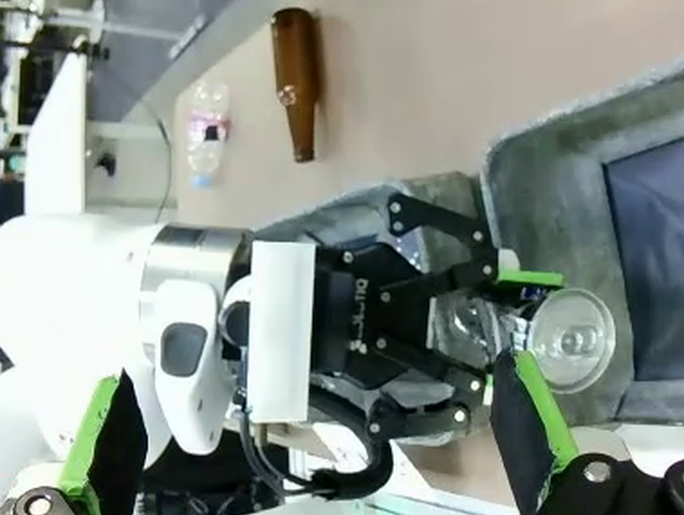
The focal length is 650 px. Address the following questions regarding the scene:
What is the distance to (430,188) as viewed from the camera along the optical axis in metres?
0.515

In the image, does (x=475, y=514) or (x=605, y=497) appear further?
(x=475, y=514)

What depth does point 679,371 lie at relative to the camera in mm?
422

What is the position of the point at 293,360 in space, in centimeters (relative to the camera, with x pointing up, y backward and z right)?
(-4.3, -27.2, -2.0)

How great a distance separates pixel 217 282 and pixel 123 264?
0.194 feet

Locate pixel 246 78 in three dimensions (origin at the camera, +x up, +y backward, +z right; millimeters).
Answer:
(268, -957, -142)

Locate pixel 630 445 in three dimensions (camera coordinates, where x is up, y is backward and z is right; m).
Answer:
(-0.119, -0.379, 0.183)

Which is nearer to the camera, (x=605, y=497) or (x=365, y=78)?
(x=605, y=497)

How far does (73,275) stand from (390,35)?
0.461m

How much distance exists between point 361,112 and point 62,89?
5.784 ft

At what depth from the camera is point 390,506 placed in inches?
36.14

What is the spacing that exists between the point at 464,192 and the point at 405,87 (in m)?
0.180

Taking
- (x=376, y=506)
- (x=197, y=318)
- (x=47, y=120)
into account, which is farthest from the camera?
(x=47, y=120)

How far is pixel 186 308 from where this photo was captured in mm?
321

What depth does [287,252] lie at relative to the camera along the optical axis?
0.885ft

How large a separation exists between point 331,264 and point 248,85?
0.678m

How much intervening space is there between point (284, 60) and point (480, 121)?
0.301 metres

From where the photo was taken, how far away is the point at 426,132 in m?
0.646

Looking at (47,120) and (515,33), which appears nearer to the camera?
(515,33)

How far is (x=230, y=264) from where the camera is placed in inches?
12.74

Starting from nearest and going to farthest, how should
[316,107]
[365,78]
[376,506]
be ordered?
[365,78]
[316,107]
[376,506]

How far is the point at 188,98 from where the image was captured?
1128mm

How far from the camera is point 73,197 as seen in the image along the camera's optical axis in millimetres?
2007
